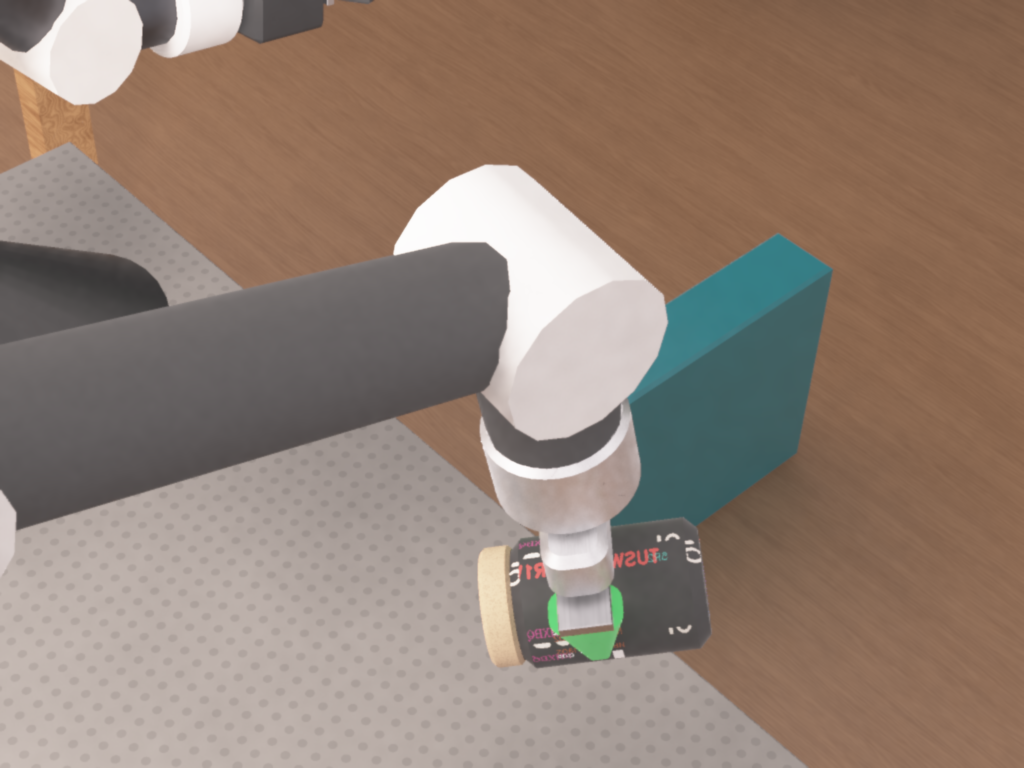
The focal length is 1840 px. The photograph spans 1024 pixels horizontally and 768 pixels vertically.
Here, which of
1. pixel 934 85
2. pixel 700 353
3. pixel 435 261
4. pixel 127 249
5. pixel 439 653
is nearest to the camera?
pixel 435 261

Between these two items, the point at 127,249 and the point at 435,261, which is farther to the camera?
the point at 127,249

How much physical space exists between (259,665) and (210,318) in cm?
46.1

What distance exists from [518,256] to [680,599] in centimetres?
22.2

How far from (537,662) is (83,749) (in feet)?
0.941

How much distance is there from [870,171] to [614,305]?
1.873m

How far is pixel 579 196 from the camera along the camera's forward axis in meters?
2.444

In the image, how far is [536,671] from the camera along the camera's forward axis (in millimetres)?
1045

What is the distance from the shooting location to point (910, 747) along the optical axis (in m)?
1.843

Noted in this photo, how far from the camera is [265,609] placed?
107.2 cm

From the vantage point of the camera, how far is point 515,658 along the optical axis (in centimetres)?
86.8

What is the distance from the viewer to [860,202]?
2.450m

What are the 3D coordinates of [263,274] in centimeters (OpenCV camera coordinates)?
(-31.3, -13.8, 231.9)

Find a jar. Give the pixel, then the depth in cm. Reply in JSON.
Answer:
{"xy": [641, 579], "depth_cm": 84.9}

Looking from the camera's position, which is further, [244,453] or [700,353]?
[700,353]

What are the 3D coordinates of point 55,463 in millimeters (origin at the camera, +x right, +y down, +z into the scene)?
(-142, 25, 574)

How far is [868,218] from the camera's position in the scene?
7.963 feet

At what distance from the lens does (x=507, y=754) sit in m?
1.006
